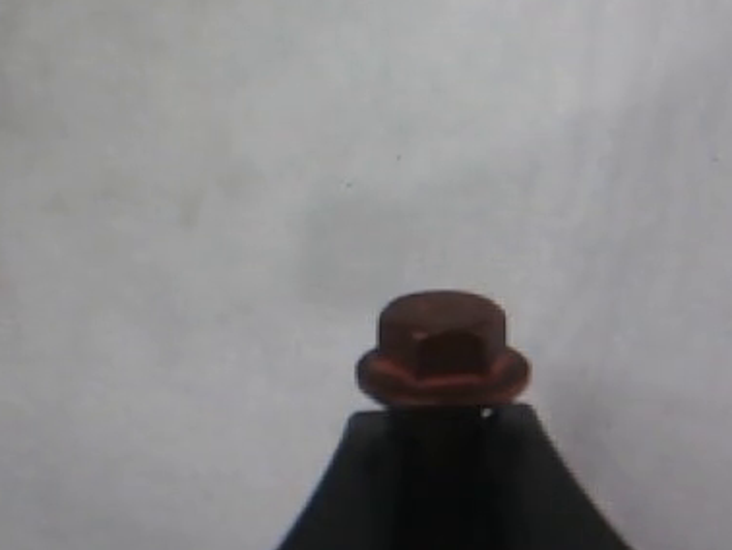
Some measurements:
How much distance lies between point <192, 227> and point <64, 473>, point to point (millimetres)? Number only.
56
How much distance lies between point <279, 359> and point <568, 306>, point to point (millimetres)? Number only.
61
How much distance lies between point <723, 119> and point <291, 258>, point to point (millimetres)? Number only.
95
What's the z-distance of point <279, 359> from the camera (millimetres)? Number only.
201
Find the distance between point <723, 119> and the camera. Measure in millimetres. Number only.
193
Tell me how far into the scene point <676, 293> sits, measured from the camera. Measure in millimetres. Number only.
198
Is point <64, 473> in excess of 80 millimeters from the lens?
yes
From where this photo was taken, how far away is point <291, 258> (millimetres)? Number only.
198
